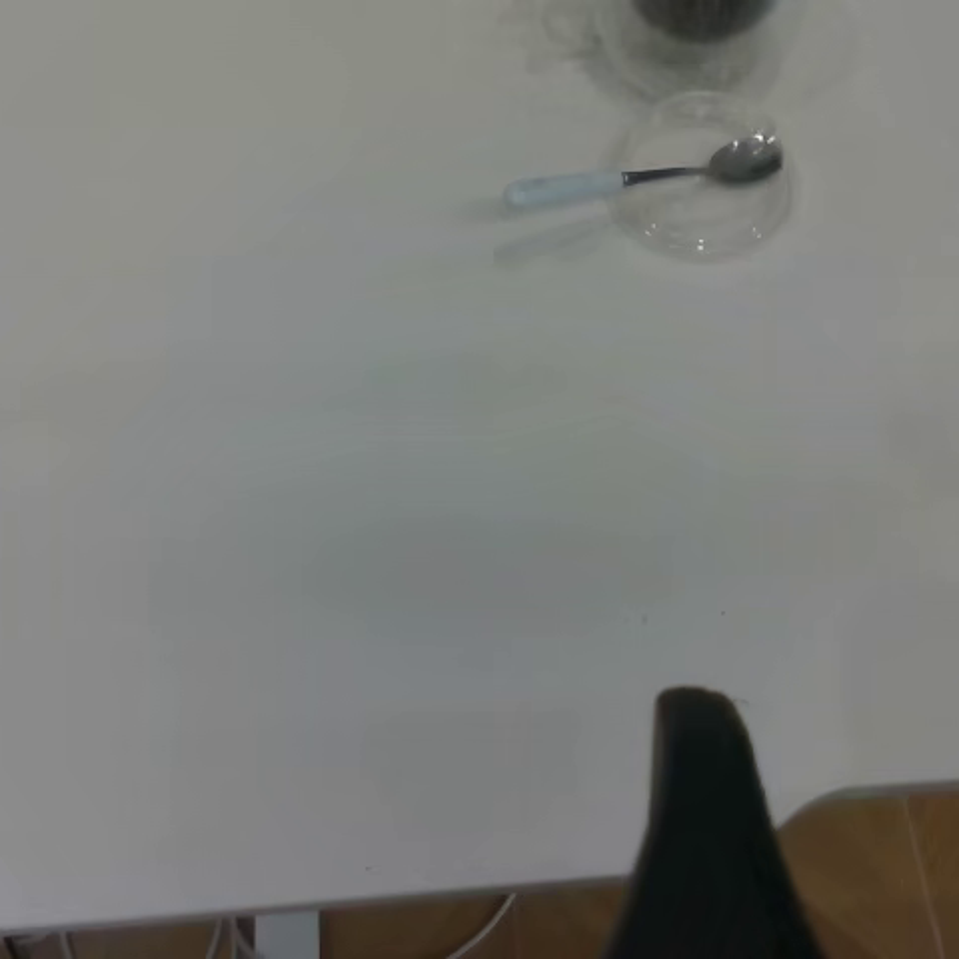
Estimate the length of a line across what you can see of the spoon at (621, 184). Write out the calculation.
Physical span: about 13.0 cm
Opposite edges: (509, 206), (781, 153)
Span in the image = sqrt((781 - 509)^2 + (206 - 153)^2) = 277 px
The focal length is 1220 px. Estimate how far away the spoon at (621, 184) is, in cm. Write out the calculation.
Depth = focal length * physical span / span in the image = 1220 * 13.0 / 277 = 57.3 cm
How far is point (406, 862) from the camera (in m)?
0.447
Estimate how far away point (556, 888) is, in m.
0.446
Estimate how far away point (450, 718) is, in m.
0.469
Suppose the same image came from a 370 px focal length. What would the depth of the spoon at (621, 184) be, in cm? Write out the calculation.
Depth = focal length * physical span / span in the image = 370 * 13.0 / 277 = 17.4 cm
